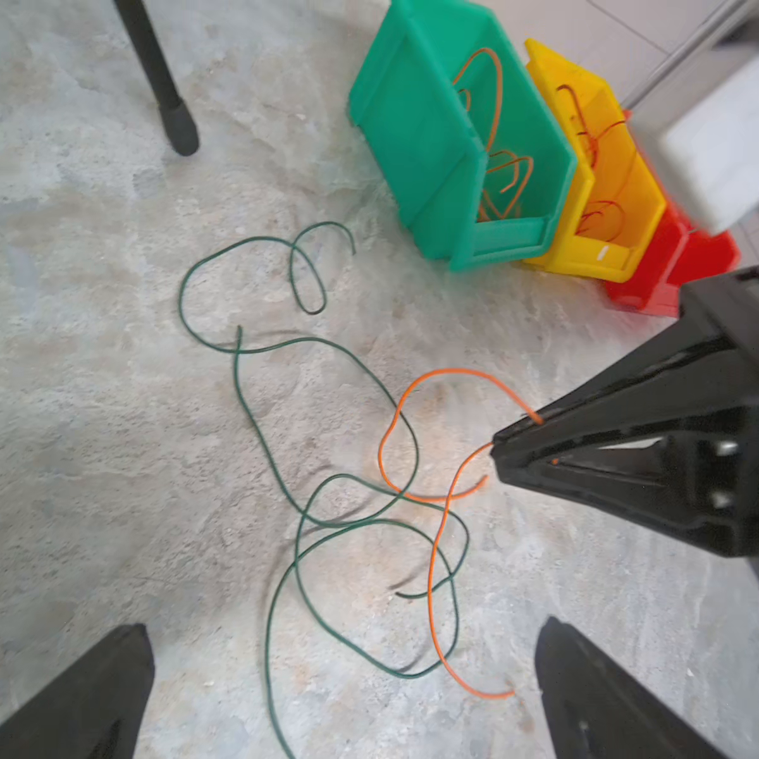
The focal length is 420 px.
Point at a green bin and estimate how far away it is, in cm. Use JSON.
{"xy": [428, 138], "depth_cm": 28.3}
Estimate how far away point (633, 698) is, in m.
0.07
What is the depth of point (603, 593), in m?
0.29
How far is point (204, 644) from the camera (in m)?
0.18
